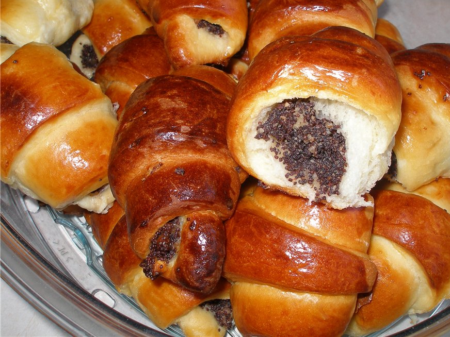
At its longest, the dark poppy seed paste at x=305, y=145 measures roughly forty millimetres.
